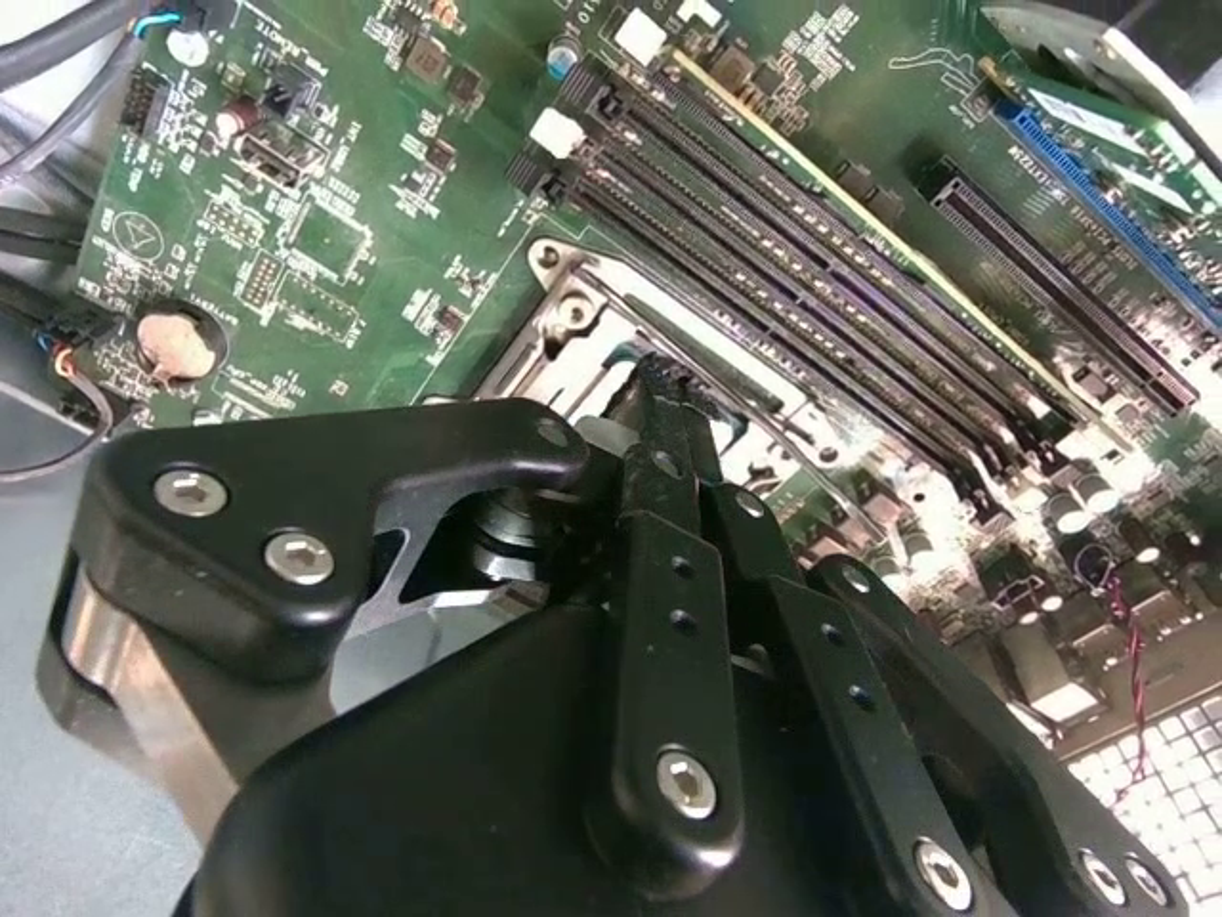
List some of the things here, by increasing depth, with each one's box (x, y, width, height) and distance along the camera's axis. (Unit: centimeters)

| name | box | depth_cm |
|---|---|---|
| blue expansion slot | [995, 99, 227, 230] | 15.0 |
| black RAM slot | [924, 162, 275, 254] | 15.9 |
| black RAM slot | [598, 155, 416, 321] | 17.8 |
| green computer motherboard | [78, 0, 1144, 638] | 17.9 |
| perforated metal panel | [1069, 692, 153, 223] | 20.1 |
| green expansion card | [78, 0, 1144, 640] | 20.6 |

